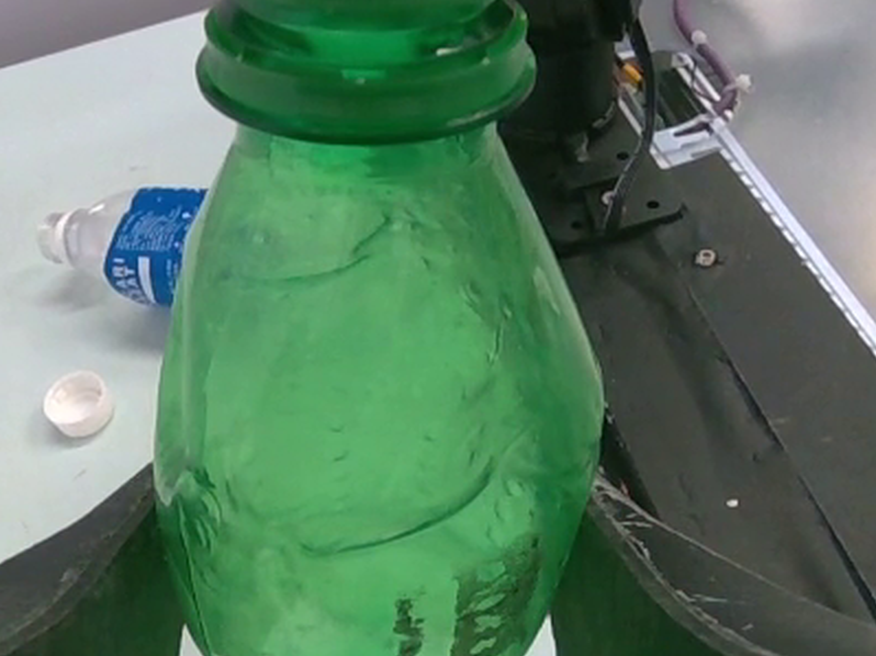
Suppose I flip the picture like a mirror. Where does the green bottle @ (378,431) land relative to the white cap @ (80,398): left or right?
Left.
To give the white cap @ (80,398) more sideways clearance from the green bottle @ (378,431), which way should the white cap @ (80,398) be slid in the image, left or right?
Left.
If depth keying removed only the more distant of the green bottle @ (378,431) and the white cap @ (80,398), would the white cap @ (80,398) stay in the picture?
No.
